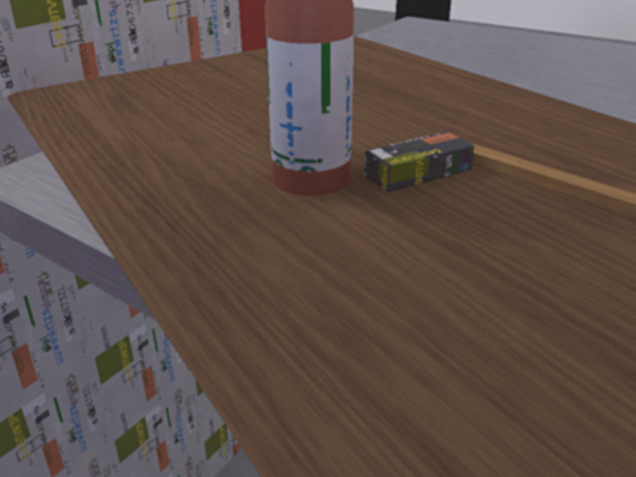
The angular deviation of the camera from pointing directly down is 58°.
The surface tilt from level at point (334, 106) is 90°.
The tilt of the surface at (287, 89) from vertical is 0°.
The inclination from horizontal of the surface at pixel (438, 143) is 0°.
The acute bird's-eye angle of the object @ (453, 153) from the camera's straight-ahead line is 62°.
